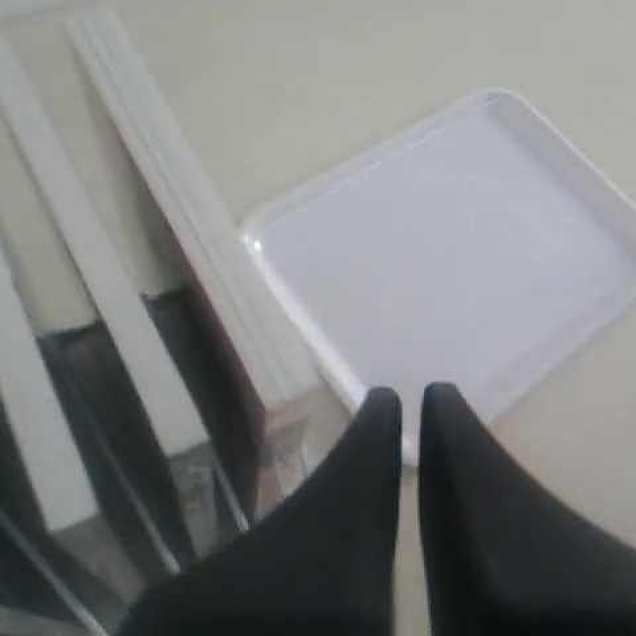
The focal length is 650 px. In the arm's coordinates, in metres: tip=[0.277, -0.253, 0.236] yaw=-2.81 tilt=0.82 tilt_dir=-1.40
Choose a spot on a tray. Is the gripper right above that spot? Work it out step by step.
Tray: at (453, 253)
Spot straight below the gripper: (328, 556)
Offset right in the picture ≈ 0.073 m
Offset up in the picture ≈ 0.191 m
Picture right, in the arm's axes = (cos(yaw), sin(yaw)) = (cos(-2.81), sin(-2.81)) = (-0.946, -0.326)
Picture up, in the arm's axes = (-sin(yaw), cos(yaw)) = (0.326, -0.946)
Move = offset right × picture right + offset up × picture up = 0.073 × (-0.946, -0.326) + 0.191 × (0.326, -0.946) = (-0.007, -0.204) m
Target = tip + move = (0.277, -0.253) + (-0.007, -0.204) = (0.270, -0.457) m
Distance to move = √((-0.007)² + (-0.204)²) = 0.204 m
Lined up (within 0.02 m)? 0.204 ≥ 0.02, so no
